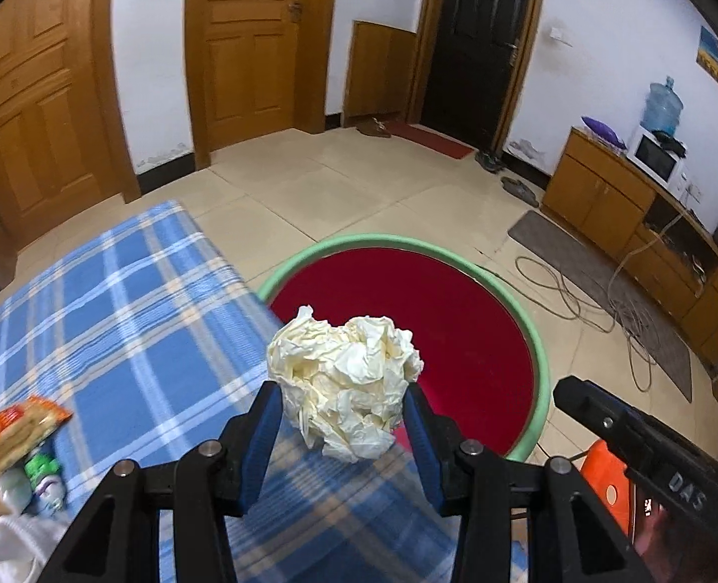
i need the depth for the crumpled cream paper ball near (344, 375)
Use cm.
9.7
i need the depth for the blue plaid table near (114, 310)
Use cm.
18.2
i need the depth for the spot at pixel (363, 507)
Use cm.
12.4
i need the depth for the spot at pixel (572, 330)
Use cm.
98.8
